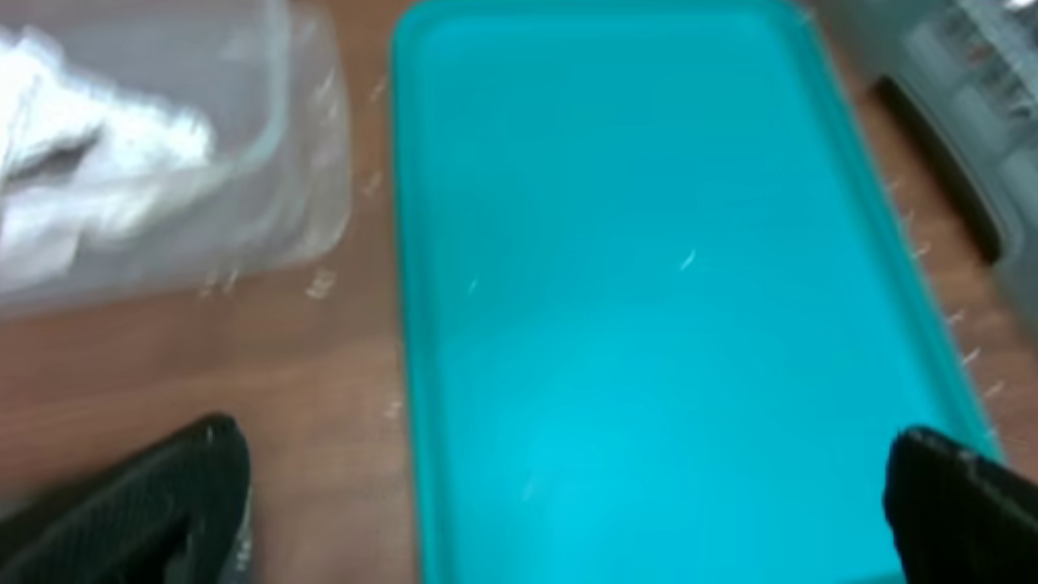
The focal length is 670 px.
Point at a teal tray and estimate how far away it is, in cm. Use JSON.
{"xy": [679, 347], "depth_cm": 38.0}
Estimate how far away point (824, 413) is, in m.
0.37
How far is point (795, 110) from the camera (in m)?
0.48
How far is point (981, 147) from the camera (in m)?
0.42
